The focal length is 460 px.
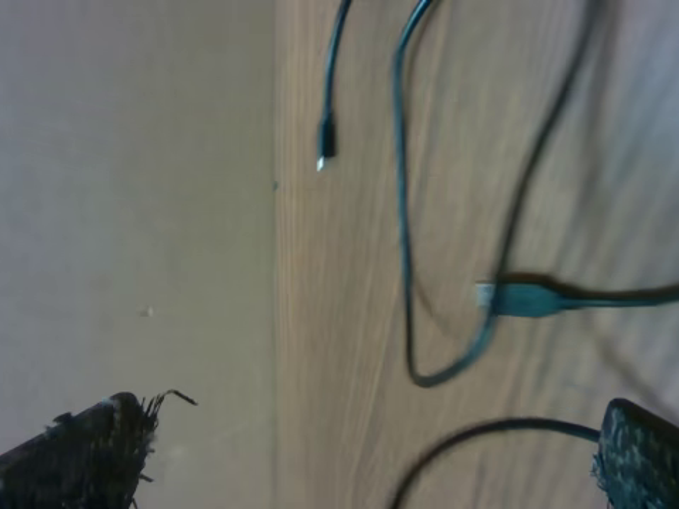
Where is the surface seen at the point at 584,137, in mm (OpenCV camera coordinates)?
(89, -42, 158)

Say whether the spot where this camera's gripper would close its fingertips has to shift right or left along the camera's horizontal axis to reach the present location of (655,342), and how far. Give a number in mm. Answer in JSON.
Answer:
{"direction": "right", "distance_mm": 104}

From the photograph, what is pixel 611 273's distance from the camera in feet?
0.527

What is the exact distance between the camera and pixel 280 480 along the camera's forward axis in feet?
1.849

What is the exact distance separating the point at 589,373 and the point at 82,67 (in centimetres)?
32.1

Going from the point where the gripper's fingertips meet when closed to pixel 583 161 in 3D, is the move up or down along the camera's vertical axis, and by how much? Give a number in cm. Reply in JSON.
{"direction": "up", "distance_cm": 6.9}

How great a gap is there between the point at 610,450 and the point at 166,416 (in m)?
0.449

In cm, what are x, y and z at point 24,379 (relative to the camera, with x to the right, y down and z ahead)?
(-23.6, 9.5, 36.7)

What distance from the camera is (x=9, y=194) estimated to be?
30.2cm

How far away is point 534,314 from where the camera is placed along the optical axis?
18.9 cm

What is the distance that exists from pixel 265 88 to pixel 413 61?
0.525 ft

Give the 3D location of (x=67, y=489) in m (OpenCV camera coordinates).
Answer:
(-0.040, 0.035, 0.072)

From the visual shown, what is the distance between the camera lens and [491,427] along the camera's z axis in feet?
0.764

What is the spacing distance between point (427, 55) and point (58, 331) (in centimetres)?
32.9

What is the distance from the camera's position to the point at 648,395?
0.158 metres

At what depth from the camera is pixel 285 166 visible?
0.368 meters

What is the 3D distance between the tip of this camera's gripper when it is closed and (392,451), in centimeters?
25.3

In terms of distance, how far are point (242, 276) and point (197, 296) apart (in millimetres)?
42

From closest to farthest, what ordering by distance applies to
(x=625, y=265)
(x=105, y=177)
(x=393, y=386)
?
(x=625, y=265)
(x=393, y=386)
(x=105, y=177)

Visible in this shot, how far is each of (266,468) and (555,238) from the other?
1.725 ft

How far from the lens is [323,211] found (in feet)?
1.087

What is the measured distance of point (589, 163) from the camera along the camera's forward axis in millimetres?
159

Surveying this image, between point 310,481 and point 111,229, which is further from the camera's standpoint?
point 310,481

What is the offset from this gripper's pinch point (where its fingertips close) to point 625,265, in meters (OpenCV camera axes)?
(0.094, -0.031, 0.061)

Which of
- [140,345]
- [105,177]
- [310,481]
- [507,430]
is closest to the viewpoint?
[507,430]

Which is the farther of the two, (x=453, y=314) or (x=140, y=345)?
(x=140, y=345)

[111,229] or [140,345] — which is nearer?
[111,229]
